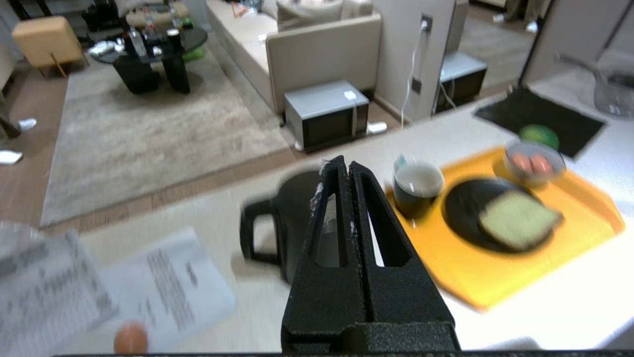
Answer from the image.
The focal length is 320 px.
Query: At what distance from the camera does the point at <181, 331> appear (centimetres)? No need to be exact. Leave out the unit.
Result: 50
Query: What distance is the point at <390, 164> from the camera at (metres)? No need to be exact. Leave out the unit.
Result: 0.78
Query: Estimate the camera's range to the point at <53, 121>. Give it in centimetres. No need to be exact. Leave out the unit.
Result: 246
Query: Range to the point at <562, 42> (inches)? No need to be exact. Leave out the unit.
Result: 50
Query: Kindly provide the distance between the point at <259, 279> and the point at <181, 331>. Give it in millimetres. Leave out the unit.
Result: 145
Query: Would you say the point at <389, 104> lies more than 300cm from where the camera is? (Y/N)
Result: N
